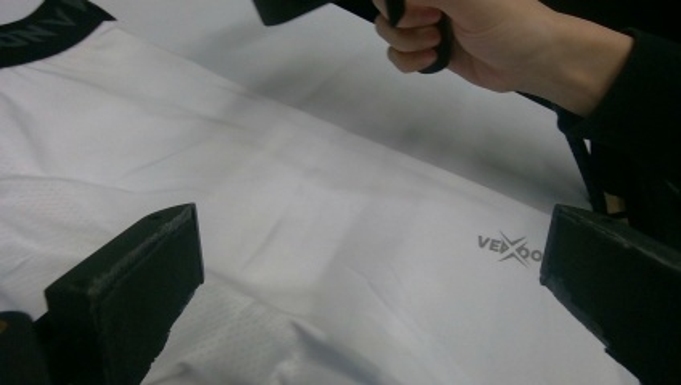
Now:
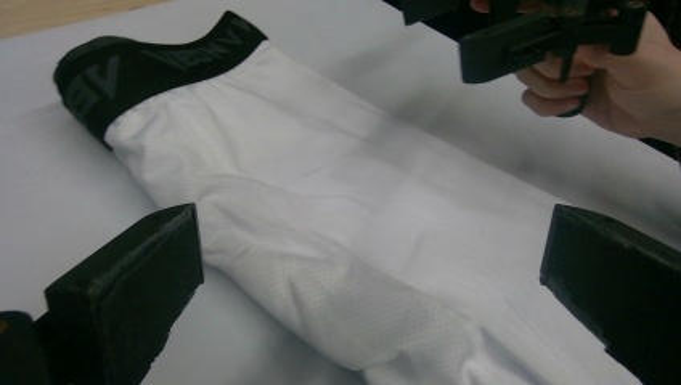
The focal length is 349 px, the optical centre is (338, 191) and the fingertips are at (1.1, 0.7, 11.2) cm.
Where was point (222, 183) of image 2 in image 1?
[12, 186]
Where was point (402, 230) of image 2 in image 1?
[253, 219]
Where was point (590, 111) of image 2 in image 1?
[456, 65]
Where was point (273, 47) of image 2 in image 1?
[118, 28]
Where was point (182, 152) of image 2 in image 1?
out of view
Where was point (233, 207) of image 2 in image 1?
[19, 213]
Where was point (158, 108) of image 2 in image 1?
out of view
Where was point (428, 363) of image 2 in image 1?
[221, 372]
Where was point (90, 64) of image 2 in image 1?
out of view
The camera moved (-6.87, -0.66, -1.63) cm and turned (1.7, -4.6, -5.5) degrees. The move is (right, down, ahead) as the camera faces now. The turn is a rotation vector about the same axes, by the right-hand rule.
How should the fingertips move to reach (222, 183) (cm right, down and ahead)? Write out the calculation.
Match in image 1: (12, 186)
Lens distortion: small
Without the rotation = (12, 186) rotated by (-1.7, 4.6, 5.5) degrees = (63, 169)
Shift in x = 63 − 222 = -159 px
Pixels from centre = 63 − 338 = -275 px
Depth = (focal length × move right − pixels from centre × move ahead) / shift = (349 × (-6.87) − (-275) × (-1.63)) / (-159) = (-2397.63 − 448.25) / (-159) = -2845.88 / (-159) = 17.9 cm
Right of the camera = (x − centre x) × depth / focal length = (222 − 338) × 17.9 / 349 = -5.9 cm
Down from the camera = (y − centre y) × depth / focal length = (183 − 191) × 17.9 / 349 = -0.4 cm
From the fingertips = (right, down, depth) − fingertips = (-5.9, -0.4, 17.9) − (1.1, 0.7, 11.2) = (-7.0, -1.1, 6.7) cm
Between the fingers? no
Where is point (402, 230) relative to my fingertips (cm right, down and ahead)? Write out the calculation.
Match in image 1: (253, 219)
Lens distortion: small
Without the rotation = (253, 219) rotated by (-1.7, 4.6, 5.5) degrees = (279, 222)
Shift in x = 279 − 402 = -123 px
Pixels from centre = 279 − 338 = -59 px
Depth = (focal length × move right − pixels from centre × move ahead) / shift = (349 × (-6.87) − (-59) × (-1.63)) / (-123) = (-2397.63 − 96.17) / (-123) = -2493.8 / (-123) = 20.3 cm
Right of the camera = (x − centre x) × depth / focal length = (402 − 338) × 20.3 / 349 = 3.7 cm
Down from the camera = (y − centre y) × depth / focal length = (230 − 191) × 20.3 / 349 = 2.3 cm
From the fingertips = (right, down, depth) − fingertips = (3.7, 2.3, 20.3) − (1.1, 0.7, 11.2) = (2.6, 1.6, 9.1) cm
Between the fingers? no
